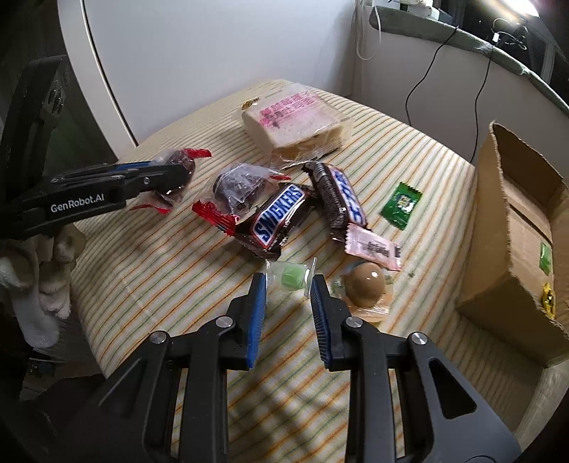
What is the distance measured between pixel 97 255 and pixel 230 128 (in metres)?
0.223

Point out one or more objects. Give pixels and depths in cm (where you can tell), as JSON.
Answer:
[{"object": "green packet", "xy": [546, 256]}, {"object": "pink sachet", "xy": [373, 248], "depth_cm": 14.0}, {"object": "green sachet", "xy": [402, 203], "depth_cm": 16.8}, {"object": "yellow candy", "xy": [548, 299]}, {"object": "cardboard box", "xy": [498, 221]}, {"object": "clear wrapper", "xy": [293, 276]}]

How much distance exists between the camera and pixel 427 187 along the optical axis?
0.602ft

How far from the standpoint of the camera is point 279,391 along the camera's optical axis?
0.327ft

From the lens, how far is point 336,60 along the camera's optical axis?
1.529 feet

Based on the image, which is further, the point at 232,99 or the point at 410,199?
the point at 232,99

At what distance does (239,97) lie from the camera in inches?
12.93

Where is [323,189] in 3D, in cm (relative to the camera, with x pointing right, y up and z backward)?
(2.8, 2.6, -16.1)

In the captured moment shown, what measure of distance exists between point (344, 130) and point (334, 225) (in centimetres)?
11.7

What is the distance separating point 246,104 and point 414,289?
0.256 meters

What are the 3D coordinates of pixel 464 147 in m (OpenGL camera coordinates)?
(0.469, 0.203, -0.404)

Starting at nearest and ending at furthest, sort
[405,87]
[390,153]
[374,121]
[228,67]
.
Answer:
[390,153]
[374,121]
[228,67]
[405,87]

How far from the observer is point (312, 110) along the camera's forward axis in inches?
7.99

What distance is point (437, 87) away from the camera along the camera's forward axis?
0.364 m

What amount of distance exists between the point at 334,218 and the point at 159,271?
0.459 feet

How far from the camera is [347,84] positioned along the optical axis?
1.838 feet

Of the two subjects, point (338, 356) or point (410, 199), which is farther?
point (410, 199)

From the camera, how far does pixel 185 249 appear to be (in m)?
0.161
